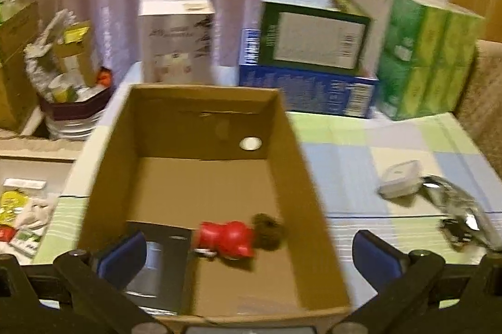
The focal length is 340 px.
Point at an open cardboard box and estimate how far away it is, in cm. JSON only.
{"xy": [314, 208], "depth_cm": 32.3}
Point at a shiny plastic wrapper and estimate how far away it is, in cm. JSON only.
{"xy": [456, 204], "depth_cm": 45.9}
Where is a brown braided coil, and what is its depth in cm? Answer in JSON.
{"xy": [268, 225], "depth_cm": 41.2}
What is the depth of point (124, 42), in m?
1.583
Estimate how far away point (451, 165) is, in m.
0.598
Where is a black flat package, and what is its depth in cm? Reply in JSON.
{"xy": [163, 264], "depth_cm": 32.7}
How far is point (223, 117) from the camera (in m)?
0.491
